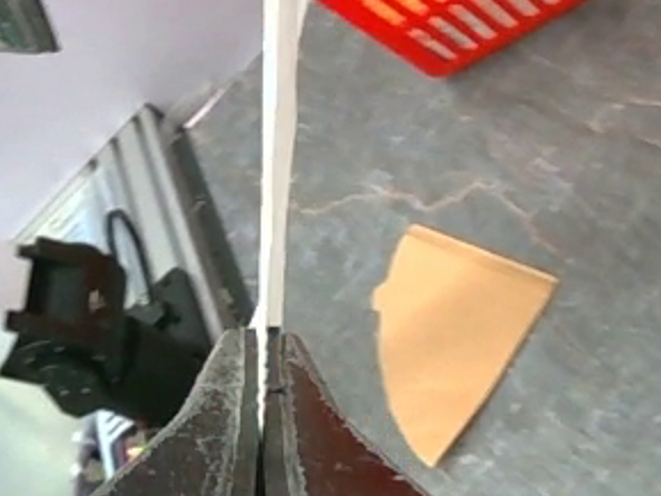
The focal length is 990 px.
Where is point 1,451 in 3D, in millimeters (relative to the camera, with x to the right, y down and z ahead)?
(-267, 165, 785)

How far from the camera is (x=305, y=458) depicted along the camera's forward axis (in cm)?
9.4

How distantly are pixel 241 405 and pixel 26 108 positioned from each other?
2.626ft

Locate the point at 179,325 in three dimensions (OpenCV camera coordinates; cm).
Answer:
(-10.8, 5.5, 69.4)

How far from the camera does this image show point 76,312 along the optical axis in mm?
565

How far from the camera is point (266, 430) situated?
10.2 centimetres

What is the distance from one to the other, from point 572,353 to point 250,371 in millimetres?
399

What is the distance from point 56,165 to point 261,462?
0.85 m

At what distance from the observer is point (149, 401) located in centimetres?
62.5

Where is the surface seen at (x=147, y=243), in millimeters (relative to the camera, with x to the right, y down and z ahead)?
(-146, -4, 777)

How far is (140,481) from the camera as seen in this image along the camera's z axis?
88 mm

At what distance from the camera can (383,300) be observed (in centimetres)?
59.5

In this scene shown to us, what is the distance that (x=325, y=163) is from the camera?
687 millimetres

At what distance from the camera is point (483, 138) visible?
1.974 feet

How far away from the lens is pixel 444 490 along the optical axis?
1.674ft

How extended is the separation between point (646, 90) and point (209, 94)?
1.355 feet
